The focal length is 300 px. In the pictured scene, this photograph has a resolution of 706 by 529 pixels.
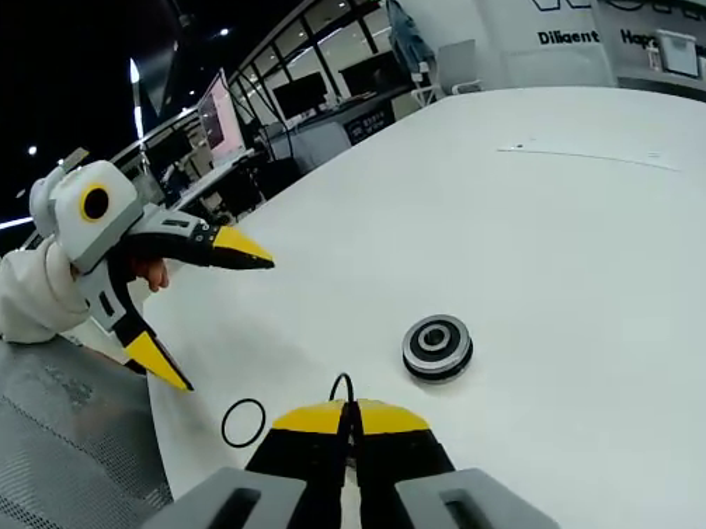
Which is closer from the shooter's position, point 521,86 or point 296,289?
point 296,289

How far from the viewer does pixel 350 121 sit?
6.723ft

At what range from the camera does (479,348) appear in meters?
0.173

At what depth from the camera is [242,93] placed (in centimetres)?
466.1

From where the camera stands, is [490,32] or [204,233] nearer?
[204,233]

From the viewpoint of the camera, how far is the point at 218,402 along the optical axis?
0.221 metres

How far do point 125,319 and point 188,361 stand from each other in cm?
15.5

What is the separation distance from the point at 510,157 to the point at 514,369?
1.088ft

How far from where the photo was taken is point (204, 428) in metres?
0.200

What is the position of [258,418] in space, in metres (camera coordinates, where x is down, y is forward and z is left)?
(0.116, 0.194, 0.069)

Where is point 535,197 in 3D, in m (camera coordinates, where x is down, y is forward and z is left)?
(-0.071, 0.272, -0.197)

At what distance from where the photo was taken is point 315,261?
1.140 ft

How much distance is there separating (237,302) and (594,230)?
1.282ft

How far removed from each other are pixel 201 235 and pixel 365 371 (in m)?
0.156

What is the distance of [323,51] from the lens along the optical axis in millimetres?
3516

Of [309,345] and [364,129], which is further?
[364,129]

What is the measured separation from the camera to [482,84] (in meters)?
1.790

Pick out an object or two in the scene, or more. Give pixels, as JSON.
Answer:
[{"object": "ring", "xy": [341, 392]}]
